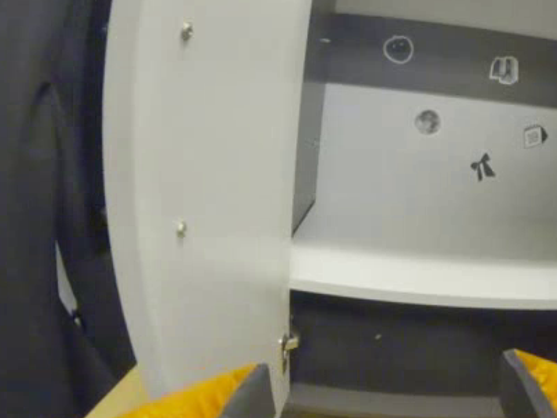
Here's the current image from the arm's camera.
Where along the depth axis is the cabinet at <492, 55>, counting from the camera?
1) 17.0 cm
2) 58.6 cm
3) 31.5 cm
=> 2
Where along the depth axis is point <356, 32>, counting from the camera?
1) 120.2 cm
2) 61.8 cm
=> 2
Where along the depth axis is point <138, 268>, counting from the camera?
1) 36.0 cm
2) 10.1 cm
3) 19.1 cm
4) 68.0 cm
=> 3
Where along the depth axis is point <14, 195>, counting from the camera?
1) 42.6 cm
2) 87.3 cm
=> 2
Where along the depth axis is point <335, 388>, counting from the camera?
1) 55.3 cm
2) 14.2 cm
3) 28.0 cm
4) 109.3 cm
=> 1
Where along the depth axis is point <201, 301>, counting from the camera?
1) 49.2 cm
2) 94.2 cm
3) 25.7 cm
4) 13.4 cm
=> 3
